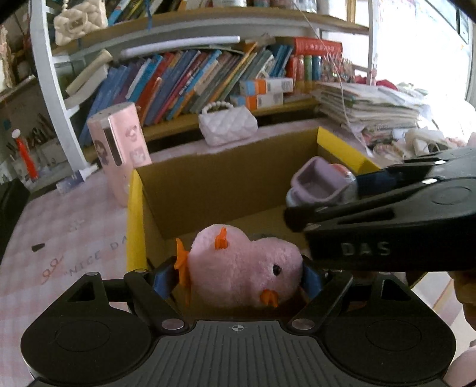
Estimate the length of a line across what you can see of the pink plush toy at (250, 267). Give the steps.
Actual size ≈ 7.0 cm
Endpoints: (176, 263), (302, 270)
Size in the image = √((302 - 176)² + (270 - 263)²) = 126 px
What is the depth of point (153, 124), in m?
0.530
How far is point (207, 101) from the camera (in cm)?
54.5
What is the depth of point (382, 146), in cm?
44.4
